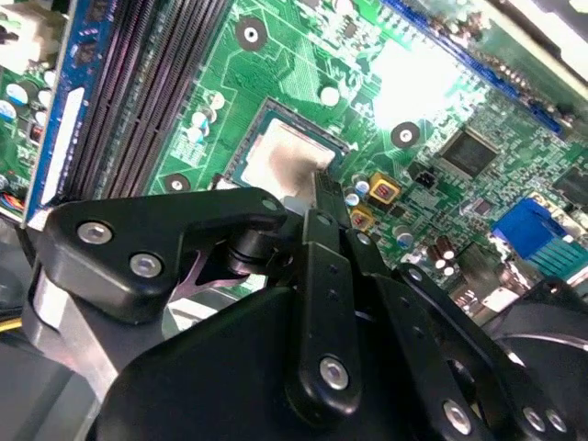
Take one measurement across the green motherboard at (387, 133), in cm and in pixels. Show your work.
Actual size ≈ 16.6 cm
Edges: (198, 78), (553, 183)
Apparent size = √((553 − 198)² + (183 − 78)²) = 370 px
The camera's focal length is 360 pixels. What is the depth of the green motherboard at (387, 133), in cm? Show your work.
Depth = focal length × actual size / apparent size = 360 × 16.6 / 370 = 16.2 cm
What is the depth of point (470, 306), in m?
0.200
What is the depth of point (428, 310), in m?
0.111
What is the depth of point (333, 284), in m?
0.086
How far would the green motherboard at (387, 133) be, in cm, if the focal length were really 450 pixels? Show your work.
Depth = focal length × actual size / apparent size = 450 × 16.6 / 370 = 20.2 cm
